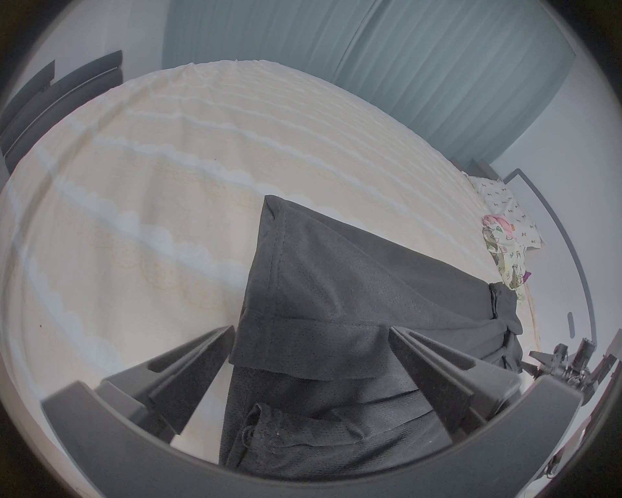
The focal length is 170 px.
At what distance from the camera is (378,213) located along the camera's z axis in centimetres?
18.1

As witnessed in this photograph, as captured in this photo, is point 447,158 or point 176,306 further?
point 447,158

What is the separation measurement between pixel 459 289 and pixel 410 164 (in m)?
0.314

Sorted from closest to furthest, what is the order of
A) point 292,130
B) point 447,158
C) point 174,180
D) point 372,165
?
point 174,180 < point 292,130 < point 372,165 < point 447,158

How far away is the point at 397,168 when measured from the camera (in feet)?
0.954

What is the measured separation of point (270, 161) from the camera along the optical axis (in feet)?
0.506

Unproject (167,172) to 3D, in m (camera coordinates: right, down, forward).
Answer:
(-0.116, -0.062, 0.104)

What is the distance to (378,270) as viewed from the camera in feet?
0.477

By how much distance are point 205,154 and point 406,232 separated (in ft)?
0.754

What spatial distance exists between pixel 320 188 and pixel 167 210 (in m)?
0.133

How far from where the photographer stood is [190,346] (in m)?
0.066

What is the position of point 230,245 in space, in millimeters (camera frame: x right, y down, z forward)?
(-51, -2, 102)

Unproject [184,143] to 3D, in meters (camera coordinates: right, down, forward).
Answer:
(-0.123, -0.104, 0.124)

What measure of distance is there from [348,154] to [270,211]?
17.8cm

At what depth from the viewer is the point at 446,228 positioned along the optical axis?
25.5 centimetres

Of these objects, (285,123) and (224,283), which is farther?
(285,123)

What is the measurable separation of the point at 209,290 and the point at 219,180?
88 mm

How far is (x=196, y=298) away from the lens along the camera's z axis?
79 mm

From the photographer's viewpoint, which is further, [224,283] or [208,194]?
[208,194]

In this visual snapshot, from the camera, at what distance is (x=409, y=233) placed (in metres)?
0.188

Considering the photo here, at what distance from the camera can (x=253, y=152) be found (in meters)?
0.153

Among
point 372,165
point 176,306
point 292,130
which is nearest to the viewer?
point 176,306

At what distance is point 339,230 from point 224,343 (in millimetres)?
116
